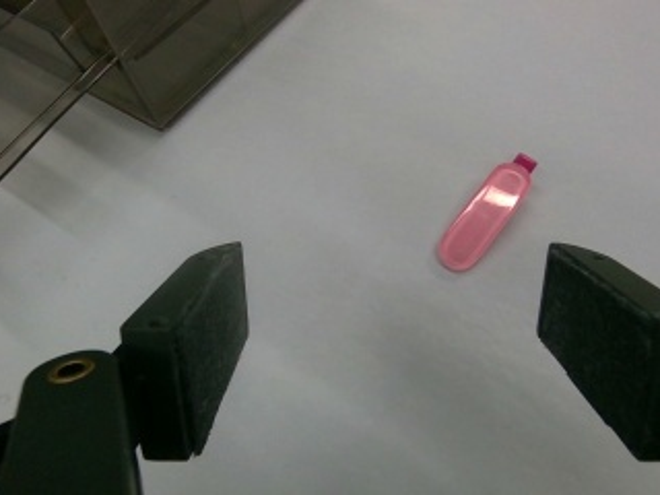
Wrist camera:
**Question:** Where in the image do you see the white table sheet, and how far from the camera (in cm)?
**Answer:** (355, 394), 14.1 centimetres

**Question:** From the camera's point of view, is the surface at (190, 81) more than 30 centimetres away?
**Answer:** No

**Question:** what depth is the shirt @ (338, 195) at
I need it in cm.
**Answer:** I can't tell, because I don't see any shirt.

